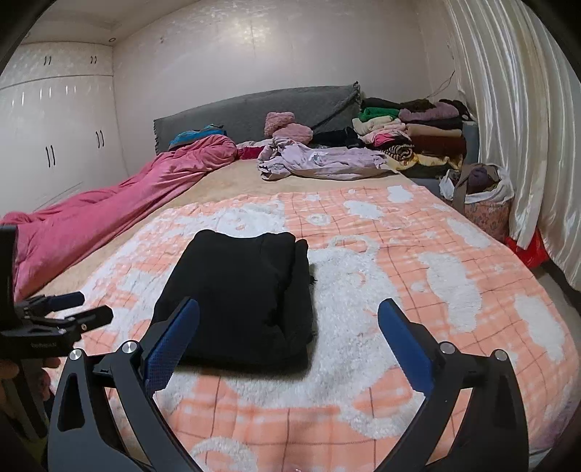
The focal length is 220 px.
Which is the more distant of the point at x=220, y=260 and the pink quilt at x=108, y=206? The pink quilt at x=108, y=206 is further away.
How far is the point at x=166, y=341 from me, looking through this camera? About 74 mm.
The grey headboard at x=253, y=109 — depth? I'd estimate 1843 mm.
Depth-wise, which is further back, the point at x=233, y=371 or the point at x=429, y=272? The point at x=429, y=272 sits farther back.
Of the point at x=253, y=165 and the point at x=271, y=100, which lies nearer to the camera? The point at x=253, y=165 is closest.
